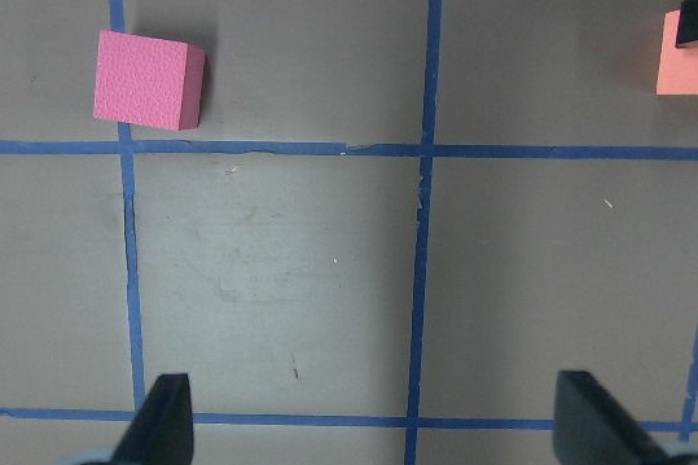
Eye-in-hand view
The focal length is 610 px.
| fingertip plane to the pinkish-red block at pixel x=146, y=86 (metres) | 0.277 |
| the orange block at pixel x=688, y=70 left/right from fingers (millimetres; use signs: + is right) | 241 |
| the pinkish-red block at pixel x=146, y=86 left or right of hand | left |
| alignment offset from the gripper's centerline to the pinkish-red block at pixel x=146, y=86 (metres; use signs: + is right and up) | [-0.143, 0.085] |
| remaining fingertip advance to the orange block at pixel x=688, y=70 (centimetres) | 30.8 |
